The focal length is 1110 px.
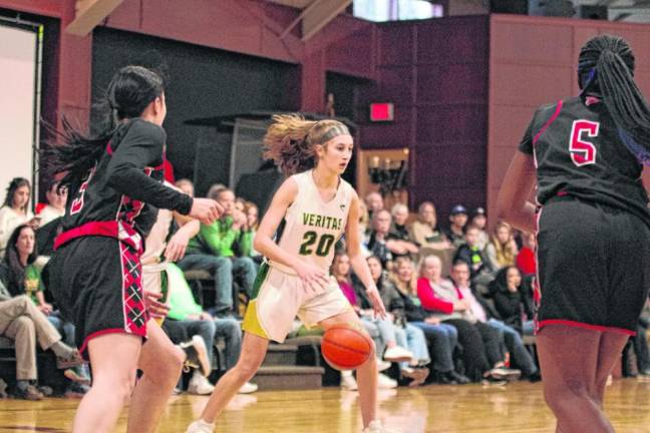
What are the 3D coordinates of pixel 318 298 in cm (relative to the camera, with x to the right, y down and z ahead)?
(-3, 41, 562)

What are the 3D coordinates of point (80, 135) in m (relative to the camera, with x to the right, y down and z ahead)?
(-0.82, -0.27, 3.71)

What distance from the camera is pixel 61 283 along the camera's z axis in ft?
11.6

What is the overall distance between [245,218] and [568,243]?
283 inches

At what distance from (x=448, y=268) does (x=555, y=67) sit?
509 cm

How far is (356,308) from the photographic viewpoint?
10.2 metres

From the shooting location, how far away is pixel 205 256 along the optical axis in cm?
967

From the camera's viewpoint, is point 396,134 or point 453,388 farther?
point 396,134

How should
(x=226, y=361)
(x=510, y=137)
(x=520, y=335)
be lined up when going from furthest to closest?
(x=510, y=137), (x=520, y=335), (x=226, y=361)

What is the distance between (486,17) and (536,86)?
127cm

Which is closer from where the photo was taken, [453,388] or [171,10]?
[453,388]

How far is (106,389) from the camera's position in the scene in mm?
3393

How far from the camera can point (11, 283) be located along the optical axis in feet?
27.7

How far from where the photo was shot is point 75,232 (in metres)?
3.56

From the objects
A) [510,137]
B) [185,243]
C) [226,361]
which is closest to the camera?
[185,243]

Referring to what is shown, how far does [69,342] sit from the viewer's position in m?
8.50

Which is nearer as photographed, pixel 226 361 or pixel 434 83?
pixel 226 361

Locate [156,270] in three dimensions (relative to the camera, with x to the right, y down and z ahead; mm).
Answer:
(-874, 279, 5770)

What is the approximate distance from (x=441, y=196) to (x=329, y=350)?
1127 cm

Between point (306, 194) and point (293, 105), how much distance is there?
9.77 m

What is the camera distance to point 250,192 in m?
12.7

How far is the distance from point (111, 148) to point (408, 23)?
13.6m

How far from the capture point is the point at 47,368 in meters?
8.51
